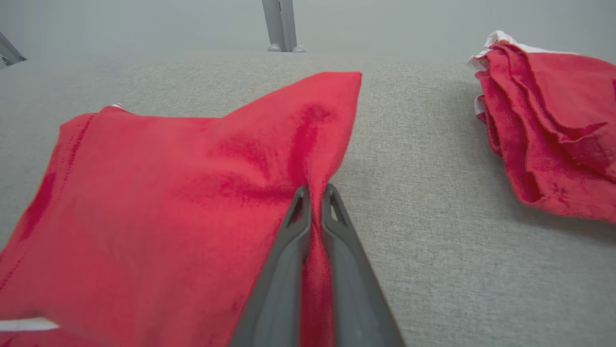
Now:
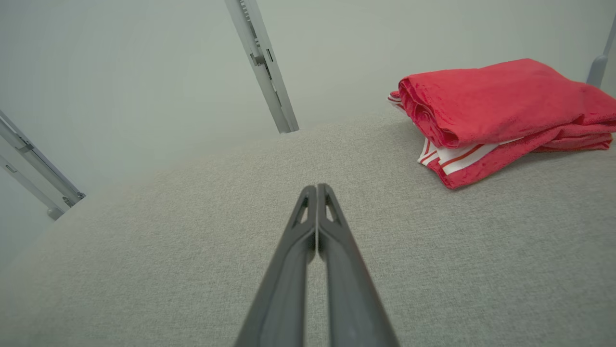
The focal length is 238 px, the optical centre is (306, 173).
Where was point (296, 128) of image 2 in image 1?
[294, 44]
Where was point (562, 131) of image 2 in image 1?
out of view
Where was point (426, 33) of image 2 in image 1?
out of view
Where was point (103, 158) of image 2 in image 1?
[46, 19]
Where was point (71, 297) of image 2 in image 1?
out of view
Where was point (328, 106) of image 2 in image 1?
[341, 26]
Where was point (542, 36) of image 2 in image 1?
out of view
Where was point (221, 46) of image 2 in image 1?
out of view
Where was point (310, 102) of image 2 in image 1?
[319, 12]
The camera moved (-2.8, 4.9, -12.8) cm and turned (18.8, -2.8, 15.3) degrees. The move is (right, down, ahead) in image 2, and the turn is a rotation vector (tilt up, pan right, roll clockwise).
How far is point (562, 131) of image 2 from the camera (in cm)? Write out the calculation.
Same point in image 1: out of view, so can't triangulate
Depth ≈ 22.3 cm
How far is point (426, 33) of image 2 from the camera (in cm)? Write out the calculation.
Same point in image 1: out of view, so can't triangulate
Depth ≈ 62.3 cm
